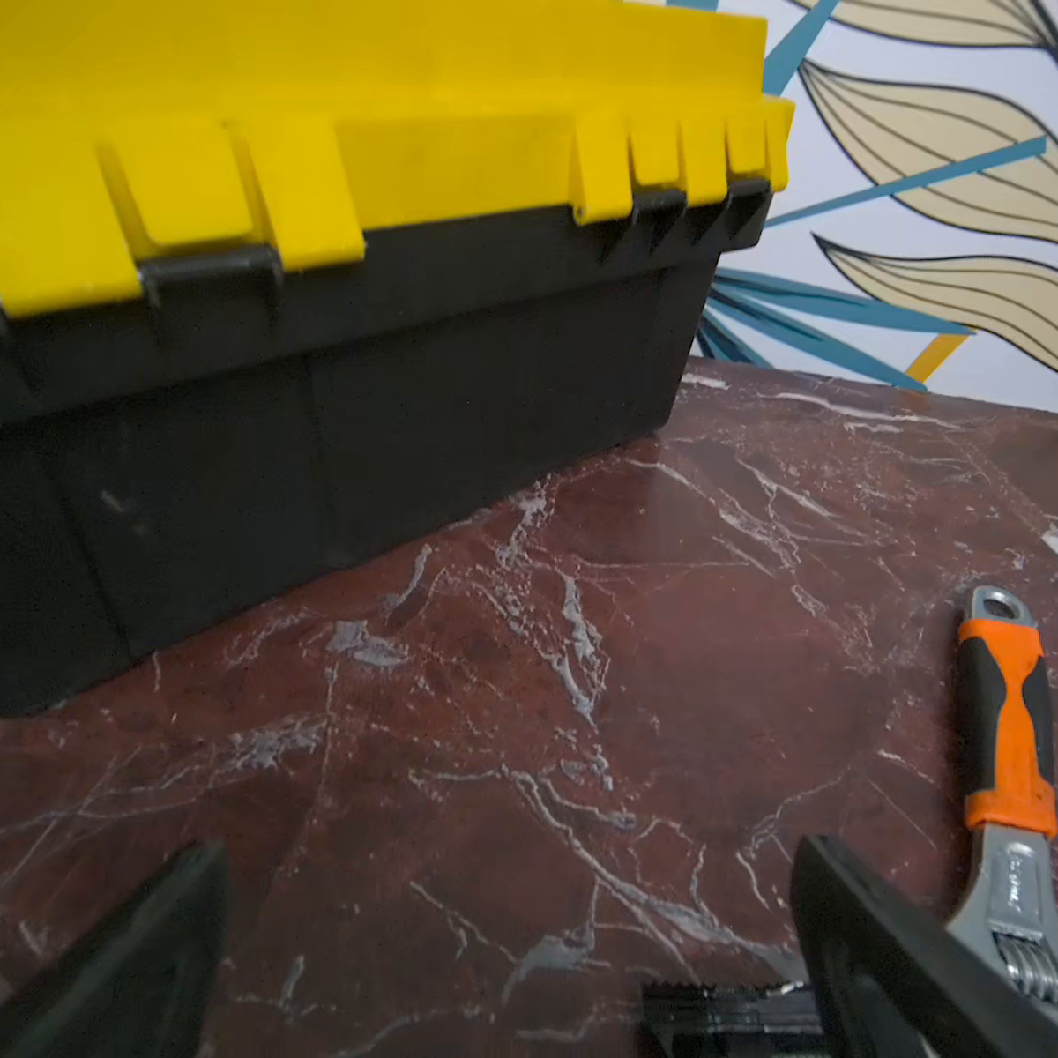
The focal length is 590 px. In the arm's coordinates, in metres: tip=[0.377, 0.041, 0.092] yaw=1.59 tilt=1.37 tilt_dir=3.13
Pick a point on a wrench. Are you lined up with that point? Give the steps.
Wrench: pixel (1007, 724)
Where the gripper would land if it went straight down: (471, 1022)
Gap right in the image: about 0.182 m
Gap up in the image: about 0.078 m
Image right, in the arm's axes = (cos(yaw), sin(yaw)) = (cos(1.59), sin(1.59)) = (-0.019, 1.000)
Image up, in the arm's axes = (-sin(yaw), cos(yaw)) = (-1.000, -0.019)
Move = gap right * image right + gap up * image up = 0.182 * (-0.019, 1.000) + 0.078 * (-1.000, -0.019) = (-0.081, 0.181) m
Goal = tip + move = (0.377, 0.041) + (-0.081, 0.181) = (0.296, 0.222) m
Length of the move = sqrt((-0.081)^2 + 0.181^2) = 0.198 m
Lined up (within 0.02 m)? 0.198 >= 0.02, so no
